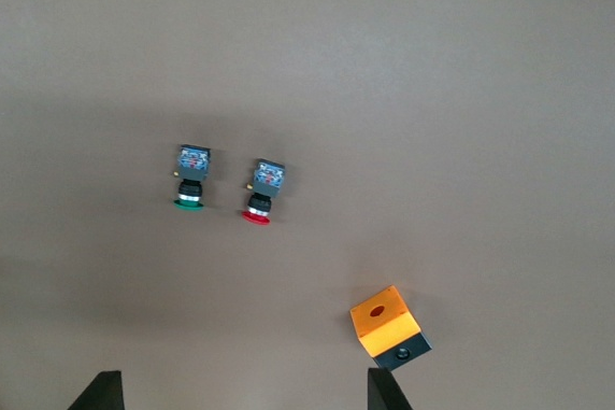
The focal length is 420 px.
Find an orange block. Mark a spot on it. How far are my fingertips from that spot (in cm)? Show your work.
Where the fingertips would meet: at (246, 376), depth ≈ 16.4 cm
Orange block: at (384, 322), depth ≈ 51.6 cm
Forward = object depth − fingertip depth = 51.6 − 16.4 = 35.2 cm
Right of the fingertips ≈ 14.8 cm
Down from the fingertips ≈ 6.2 cm
Straight-line distance = √(forward² + right² + down²) = √(35.2² + 14.8² + 6.2²) = 38.7 cm
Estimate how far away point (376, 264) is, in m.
0.565
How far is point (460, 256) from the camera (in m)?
0.558
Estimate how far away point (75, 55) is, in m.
0.492
